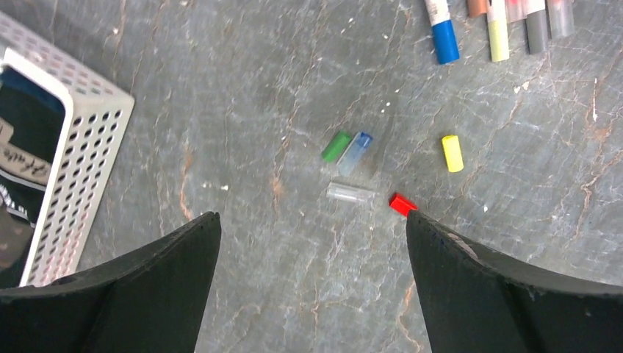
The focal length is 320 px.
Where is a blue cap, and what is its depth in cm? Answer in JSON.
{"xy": [444, 38], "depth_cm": 24.6}
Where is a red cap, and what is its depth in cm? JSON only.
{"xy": [401, 204], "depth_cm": 29.5}
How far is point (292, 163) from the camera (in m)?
0.314
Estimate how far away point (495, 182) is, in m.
0.283
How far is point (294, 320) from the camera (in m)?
0.370
